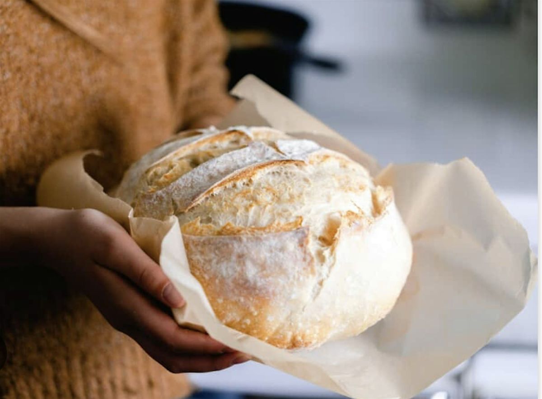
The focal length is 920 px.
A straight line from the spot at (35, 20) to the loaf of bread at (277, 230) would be 10.8 inches long.
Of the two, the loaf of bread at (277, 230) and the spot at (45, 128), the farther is the spot at (45, 128).
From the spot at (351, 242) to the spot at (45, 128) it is 11.2 inches.
